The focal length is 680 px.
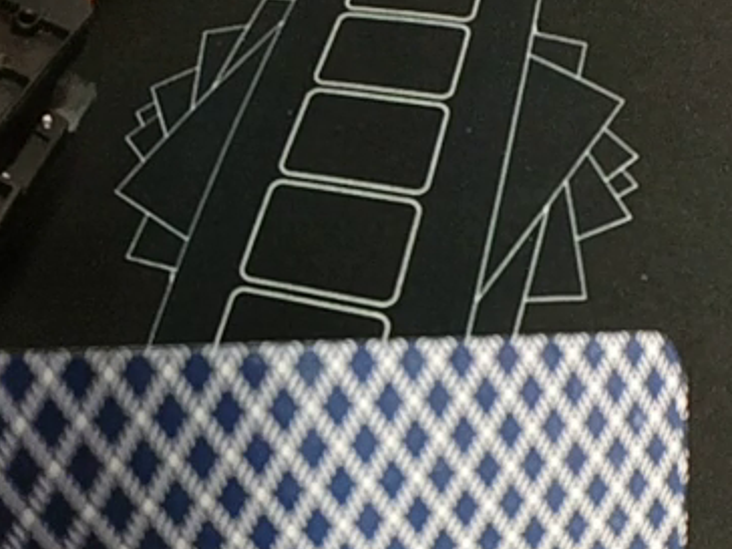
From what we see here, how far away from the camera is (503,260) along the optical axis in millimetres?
180

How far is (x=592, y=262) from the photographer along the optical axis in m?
0.176

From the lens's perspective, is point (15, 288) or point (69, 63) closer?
point (69, 63)

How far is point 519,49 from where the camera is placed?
0.210 m

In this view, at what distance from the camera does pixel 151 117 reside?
0.720 feet

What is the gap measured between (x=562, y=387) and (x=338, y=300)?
13.2 cm

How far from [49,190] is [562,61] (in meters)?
0.175

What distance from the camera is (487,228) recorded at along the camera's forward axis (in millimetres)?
184

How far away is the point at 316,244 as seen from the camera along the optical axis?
0.190m

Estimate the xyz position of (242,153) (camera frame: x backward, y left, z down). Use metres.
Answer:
(-0.207, 0.038, -0.038)

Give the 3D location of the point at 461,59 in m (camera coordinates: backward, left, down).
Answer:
(-0.211, -0.030, -0.070)

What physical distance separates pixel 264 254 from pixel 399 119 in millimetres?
58

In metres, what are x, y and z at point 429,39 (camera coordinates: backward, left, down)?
(-0.216, -0.020, -0.078)

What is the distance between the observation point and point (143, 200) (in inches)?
8.09

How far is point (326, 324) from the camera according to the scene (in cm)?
17.9

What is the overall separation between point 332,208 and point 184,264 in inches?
1.83

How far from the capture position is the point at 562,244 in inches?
7.06

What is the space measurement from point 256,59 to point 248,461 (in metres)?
0.200

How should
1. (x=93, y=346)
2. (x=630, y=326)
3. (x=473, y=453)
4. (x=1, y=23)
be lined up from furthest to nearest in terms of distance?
(x=93, y=346)
(x=630, y=326)
(x=1, y=23)
(x=473, y=453)

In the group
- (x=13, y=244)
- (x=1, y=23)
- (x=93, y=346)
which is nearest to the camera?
(x=1, y=23)

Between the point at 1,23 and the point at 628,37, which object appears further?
the point at 628,37

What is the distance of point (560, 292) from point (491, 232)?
0.025m

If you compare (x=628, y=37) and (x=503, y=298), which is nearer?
(x=503, y=298)
